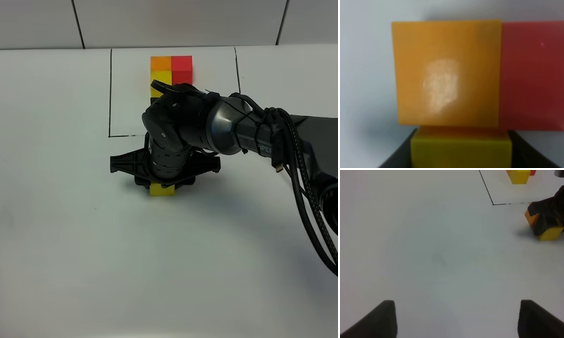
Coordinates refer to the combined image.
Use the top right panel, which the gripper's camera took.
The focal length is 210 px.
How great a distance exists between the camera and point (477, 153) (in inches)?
4.03

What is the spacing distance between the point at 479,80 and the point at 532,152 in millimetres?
45

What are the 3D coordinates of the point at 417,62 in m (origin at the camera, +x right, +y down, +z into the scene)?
(-0.016, -0.010, 0.097)

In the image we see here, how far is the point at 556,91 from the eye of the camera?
9.7 centimetres

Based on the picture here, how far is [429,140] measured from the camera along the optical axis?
10.3 centimetres

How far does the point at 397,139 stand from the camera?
13.4 cm

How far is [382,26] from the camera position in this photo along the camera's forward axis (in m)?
0.122

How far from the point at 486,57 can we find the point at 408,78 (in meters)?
0.037

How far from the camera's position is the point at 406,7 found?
0.394 feet

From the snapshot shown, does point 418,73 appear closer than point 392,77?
Yes

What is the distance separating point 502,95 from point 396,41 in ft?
0.177

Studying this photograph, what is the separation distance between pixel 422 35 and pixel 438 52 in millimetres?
10

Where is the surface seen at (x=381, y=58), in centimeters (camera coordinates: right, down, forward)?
(-4.1, -1.5, 12.5)

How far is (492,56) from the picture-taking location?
95 millimetres

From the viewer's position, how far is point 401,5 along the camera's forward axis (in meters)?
0.120

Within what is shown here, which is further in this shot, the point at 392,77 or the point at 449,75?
the point at 392,77
